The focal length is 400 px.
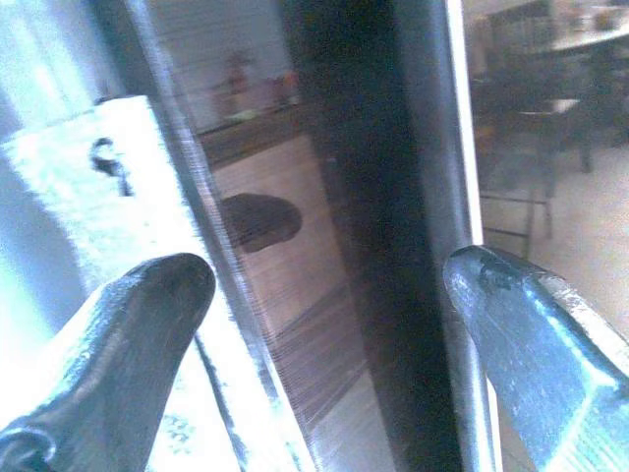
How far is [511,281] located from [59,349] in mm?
77

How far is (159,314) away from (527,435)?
2.82 inches

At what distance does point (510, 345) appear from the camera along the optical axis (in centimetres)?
7.5

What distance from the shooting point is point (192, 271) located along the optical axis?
0.09 meters

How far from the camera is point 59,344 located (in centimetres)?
6.3

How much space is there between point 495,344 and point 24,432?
80 millimetres

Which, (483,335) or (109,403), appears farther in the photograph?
(483,335)

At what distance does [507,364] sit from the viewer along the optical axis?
7.7 cm

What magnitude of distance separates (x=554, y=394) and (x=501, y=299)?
0.059ft

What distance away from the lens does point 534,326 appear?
0.217 ft

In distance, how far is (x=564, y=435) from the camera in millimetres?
63

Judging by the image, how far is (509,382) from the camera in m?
0.08

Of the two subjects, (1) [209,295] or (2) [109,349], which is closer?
(2) [109,349]

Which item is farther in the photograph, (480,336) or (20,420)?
(480,336)

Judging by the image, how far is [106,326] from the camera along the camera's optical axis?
0.206ft

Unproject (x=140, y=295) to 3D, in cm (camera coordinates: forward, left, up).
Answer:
(7.1, 3.2, -1.1)

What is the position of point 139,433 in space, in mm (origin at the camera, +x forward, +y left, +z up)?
(70, 31, -36)

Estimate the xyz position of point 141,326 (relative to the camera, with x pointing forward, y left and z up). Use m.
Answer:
(0.067, 0.029, -0.016)

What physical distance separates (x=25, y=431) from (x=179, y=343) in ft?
0.11

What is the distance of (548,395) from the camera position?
0.07 meters
